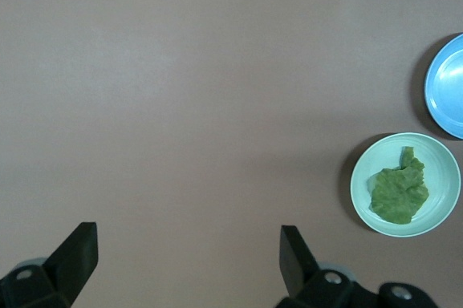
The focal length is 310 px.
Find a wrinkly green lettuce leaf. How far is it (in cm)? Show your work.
Position in the image: (400, 191)
Opposite edges: (375, 212), (423, 171)
Apparent span = sqrt((423 - 375)^2 + (212 - 171)^2) = 63 px
True span: about 11.7 cm
Distance from the camera = focal length * true span / apparent span = 310 * 11.7 / 63 = 57.6 cm
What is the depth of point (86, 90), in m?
0.592
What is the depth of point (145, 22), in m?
0.575
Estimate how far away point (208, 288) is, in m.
0.630
